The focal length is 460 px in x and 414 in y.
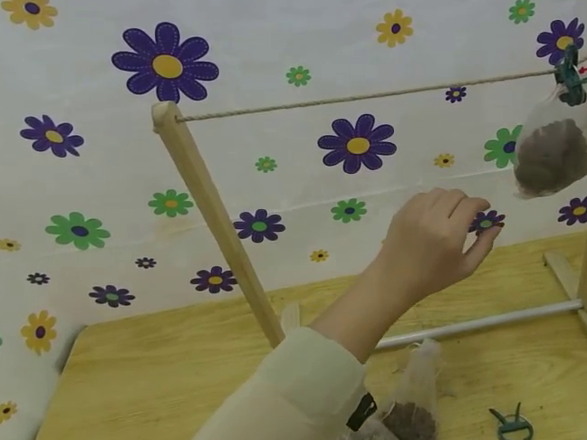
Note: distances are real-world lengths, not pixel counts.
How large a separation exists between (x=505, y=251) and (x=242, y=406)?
54.2 centimetres

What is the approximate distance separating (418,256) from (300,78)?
0.901 ft

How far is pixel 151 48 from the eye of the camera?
1.605 ft

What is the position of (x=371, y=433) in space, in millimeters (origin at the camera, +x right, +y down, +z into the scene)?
(90, 273, 537)

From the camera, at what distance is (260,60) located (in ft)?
1.643

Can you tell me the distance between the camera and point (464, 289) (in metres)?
0.684

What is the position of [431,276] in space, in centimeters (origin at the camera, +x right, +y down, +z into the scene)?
(11.0, 5.1, 36.1)

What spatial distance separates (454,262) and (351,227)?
0.336 m

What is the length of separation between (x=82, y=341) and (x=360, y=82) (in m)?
0.622

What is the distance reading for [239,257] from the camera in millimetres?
466

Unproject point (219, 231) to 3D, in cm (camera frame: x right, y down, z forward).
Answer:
(-6.2, 1.0, 42.1)

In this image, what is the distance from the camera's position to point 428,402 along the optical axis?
0.553m

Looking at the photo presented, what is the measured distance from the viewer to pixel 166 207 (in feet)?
2.119

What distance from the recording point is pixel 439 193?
38.6cm

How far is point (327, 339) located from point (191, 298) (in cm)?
48.2

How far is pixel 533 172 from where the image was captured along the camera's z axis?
15.69 inches

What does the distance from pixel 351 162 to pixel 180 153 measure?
11.31 inches

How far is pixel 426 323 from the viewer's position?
65.6cm
